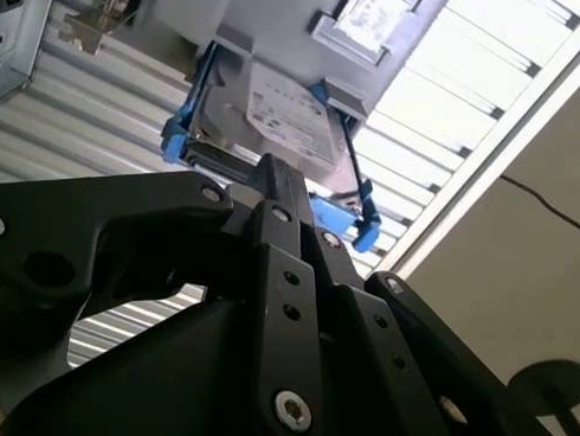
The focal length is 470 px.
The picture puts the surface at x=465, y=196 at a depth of 0.419 meters.
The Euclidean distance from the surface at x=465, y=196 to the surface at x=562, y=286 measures 1.417 meters.
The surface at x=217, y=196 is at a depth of 0.112 meters.
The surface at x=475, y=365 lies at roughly 0.100 meters from the camera.
